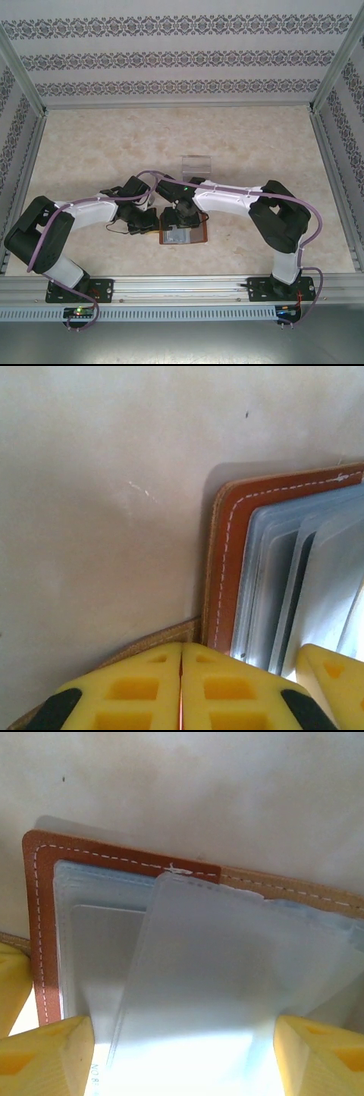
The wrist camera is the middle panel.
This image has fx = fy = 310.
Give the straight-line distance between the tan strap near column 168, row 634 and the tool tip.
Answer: Around 0.5 inches, I'd say.
